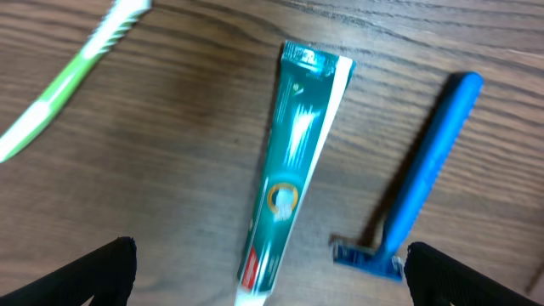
1. Plotting raw top-origin pixel (x, y) centers on a standard y-up chart, which point sits nearer the chart's bottom, the teal tube at pixel (316, 71) or the green toothbrush at pixel (14, 137)?
the teal tube
2. If grasping right here misses the blue razor at pixel (378, 263), was the gripper too far to the left or right in the camera view?
left
3. If this photo were mirrored left-to-right, would the green toothbrush at pixel (14, 137) appear on the left or right of the blue razor at pixel (378, 263)?
right
4. Starting at the green toothbrush at pixel (14, 137) and applying the offset to the teal tube at pixel (316, 71) twice, on which side of the teal tube at pixel (316, 71) do you land, left or right?
right
